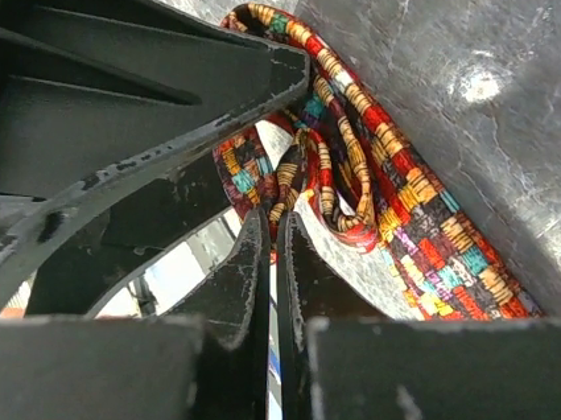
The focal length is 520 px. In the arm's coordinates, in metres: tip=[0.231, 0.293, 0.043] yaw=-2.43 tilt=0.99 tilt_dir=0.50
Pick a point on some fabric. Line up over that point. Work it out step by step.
Fabric: pixel (349, 156)
Spot straight below the gripper: (321, 200)
Offset right in the image ≈ 0.001 m
Offset up in the image ≈ 0.015 m
Image right, in the arm's axes = (cos(yaw), sin(yaw)) = (cos(-2.43), sin(-2.43)) = (-0.757, -0.653)
Image up, in the arm's axes = (-sin(yaw), cos(yaw)) = (0.653, -0.757)
Move = offset right · image right + offset up · image up = 0.001 · (-0.757, -0.653) + 0.015 · (0.653, -0.757) = (0.009, -0.012) m
Target = tip + move = (0.231, 0.293) + (0.009, -0.012) = (0.240, 0.281) m
Length of the move = √(0.009² + (-0.012)²) = 0.015 m
Lined up to begin with (within 0.02 m)? 0.015 < 0.02, so yes
